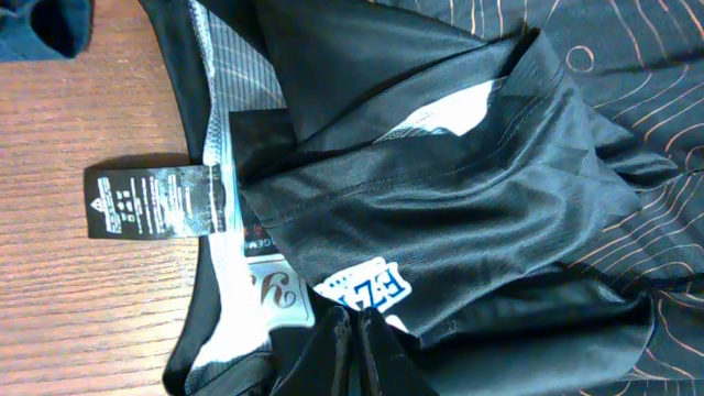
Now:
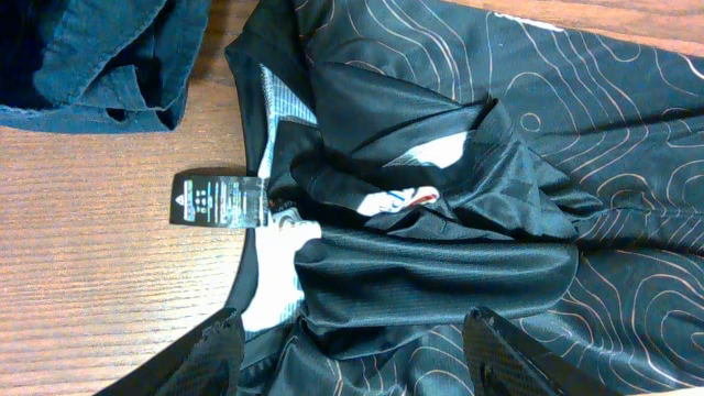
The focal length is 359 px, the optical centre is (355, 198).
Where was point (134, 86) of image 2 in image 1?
out of view
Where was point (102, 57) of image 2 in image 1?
out of view
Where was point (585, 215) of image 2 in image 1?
[654, 184]
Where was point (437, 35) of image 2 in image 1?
out of view
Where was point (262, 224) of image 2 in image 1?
[217, 230]
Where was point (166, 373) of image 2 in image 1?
on the gripper
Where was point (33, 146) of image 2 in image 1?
out of view
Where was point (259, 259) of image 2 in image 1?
[217, 277]
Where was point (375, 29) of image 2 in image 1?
out of view
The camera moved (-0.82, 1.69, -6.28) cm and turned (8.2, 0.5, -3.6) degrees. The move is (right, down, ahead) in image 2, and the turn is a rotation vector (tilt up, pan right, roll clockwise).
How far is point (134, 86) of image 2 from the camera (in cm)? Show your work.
Match in image 1: out of view, so can't triangulate
Estimated depth ≈ 14.9 cm
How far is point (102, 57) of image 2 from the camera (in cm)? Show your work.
Match in image 1: out of view, so can't triangulate
Estimated depth ≈ 14.3 cm
